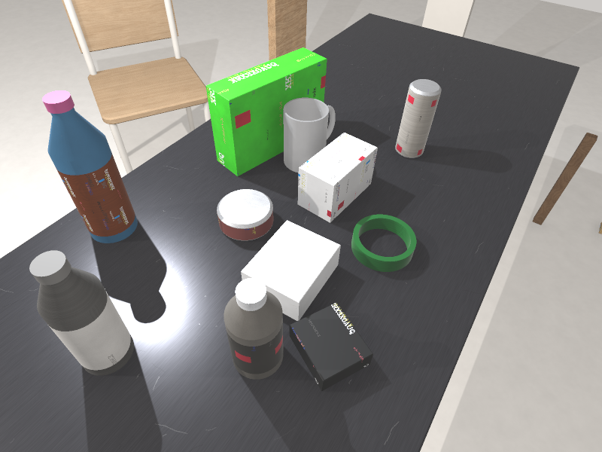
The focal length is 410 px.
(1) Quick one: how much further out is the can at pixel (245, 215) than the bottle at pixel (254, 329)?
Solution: 204 millimeters
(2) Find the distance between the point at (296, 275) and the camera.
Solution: 526 millimeters
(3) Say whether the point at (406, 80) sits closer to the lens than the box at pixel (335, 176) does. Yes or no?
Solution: no
